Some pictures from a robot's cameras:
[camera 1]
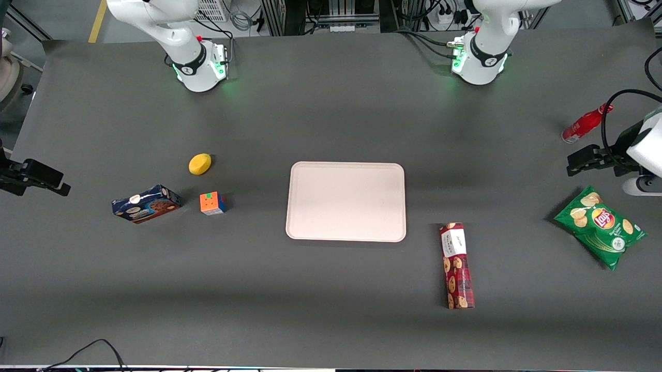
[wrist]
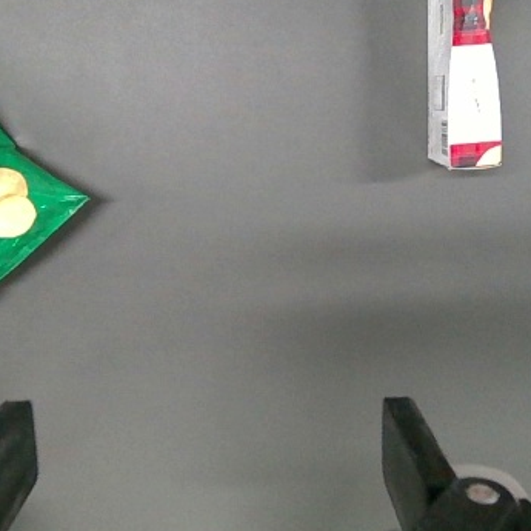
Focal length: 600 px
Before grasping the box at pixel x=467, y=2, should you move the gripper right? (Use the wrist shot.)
yes
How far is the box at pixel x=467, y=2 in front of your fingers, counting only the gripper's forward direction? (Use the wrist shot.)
294 mm
